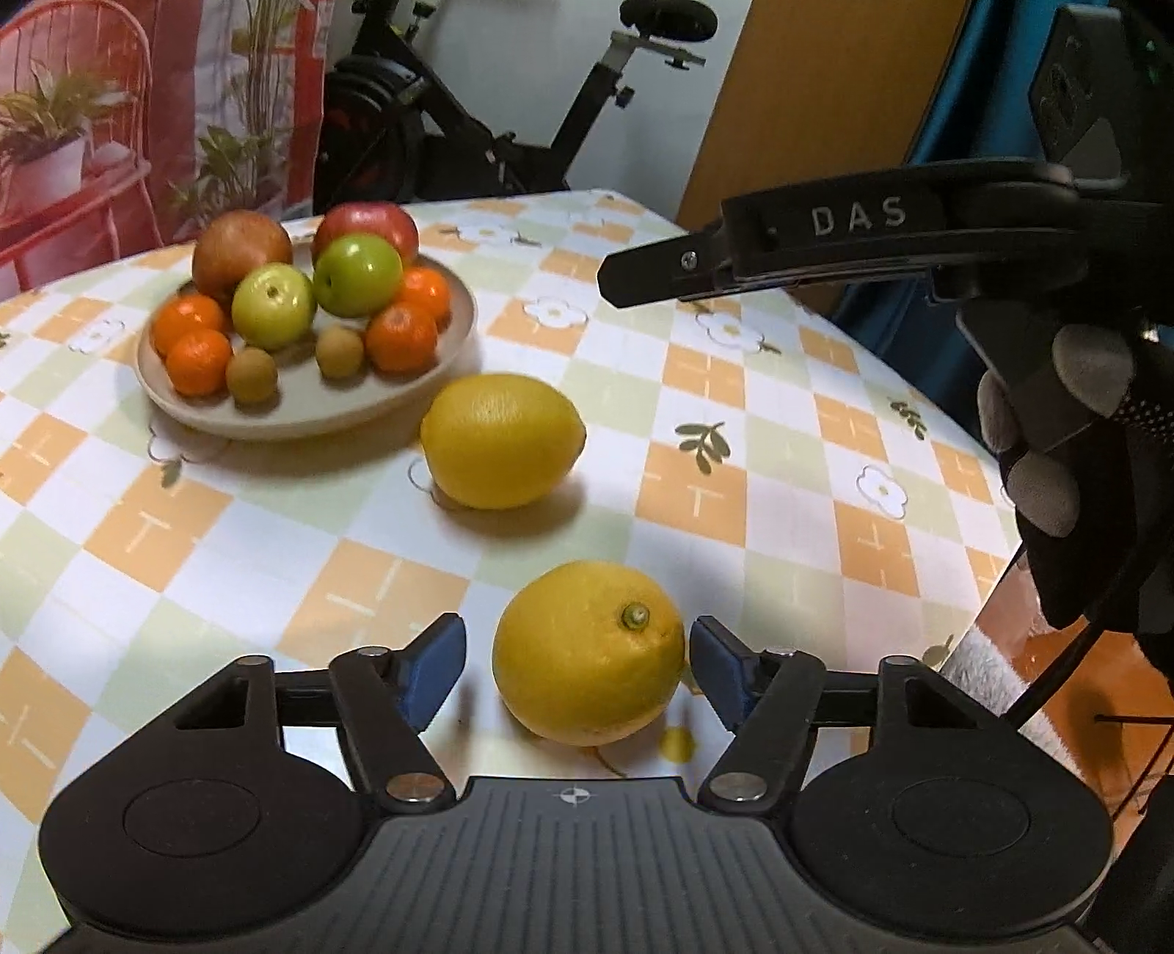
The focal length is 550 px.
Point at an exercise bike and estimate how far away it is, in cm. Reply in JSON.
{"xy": [376, 150], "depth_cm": 107.5}
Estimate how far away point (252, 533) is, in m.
0.192
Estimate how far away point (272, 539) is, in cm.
19.2
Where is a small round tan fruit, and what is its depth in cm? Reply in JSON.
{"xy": [250, 369], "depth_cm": 21.8}
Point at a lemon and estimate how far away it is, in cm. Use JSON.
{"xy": [588, 647], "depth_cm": 12.5}
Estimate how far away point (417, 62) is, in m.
0.922
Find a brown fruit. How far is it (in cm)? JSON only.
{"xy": [242, 240], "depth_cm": 24.0}
